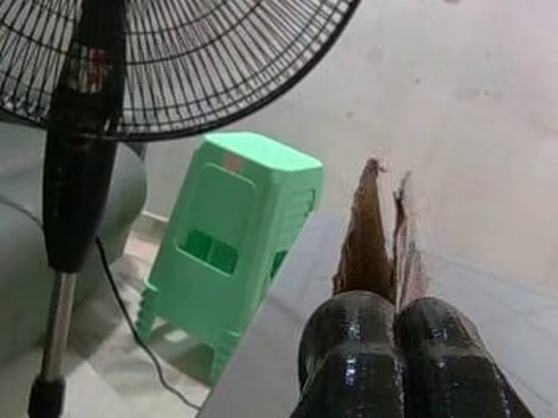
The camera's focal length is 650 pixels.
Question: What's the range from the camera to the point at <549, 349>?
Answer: ~54.4 centimetres.

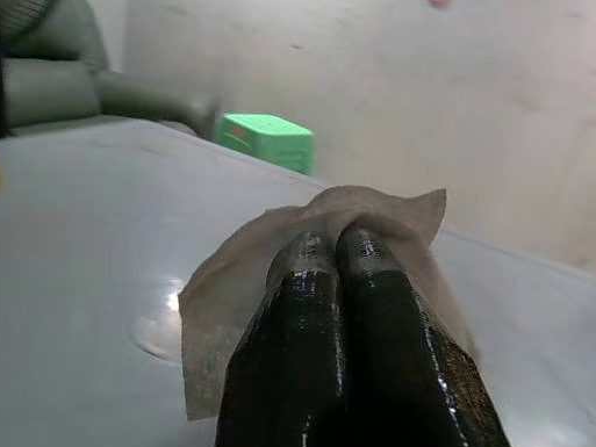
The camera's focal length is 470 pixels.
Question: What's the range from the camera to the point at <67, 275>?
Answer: ~33.2 centimetres.

